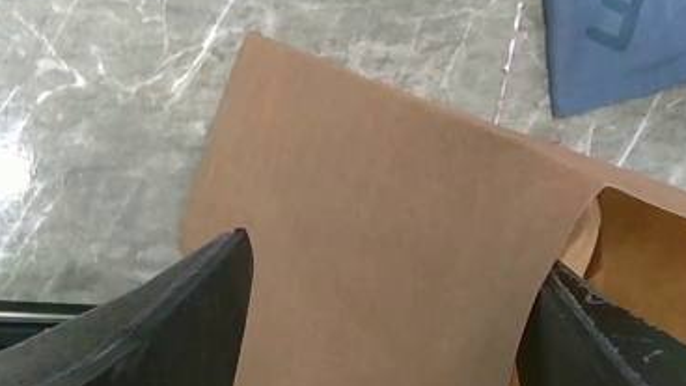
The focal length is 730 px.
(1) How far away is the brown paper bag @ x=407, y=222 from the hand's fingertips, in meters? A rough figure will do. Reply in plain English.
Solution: I'd put it at 0.02 meters.
